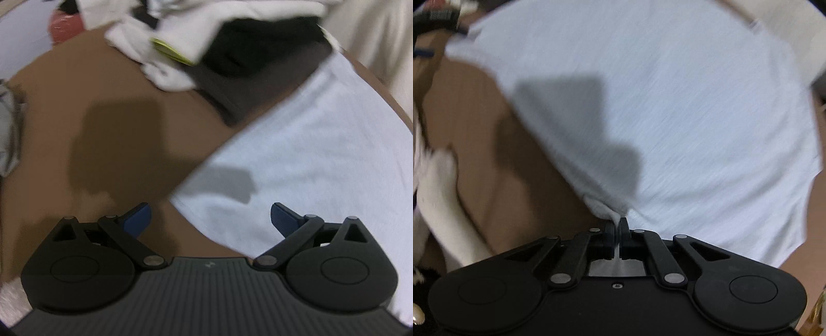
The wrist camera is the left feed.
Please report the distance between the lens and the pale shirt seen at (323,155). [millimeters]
about 201mm
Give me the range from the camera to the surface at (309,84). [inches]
about 9.2in
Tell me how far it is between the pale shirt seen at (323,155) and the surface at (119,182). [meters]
about 0.223m
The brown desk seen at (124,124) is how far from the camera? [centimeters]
about 19.3cm
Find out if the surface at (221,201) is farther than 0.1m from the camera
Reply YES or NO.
YES
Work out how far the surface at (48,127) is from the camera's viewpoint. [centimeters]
about 17.8cm
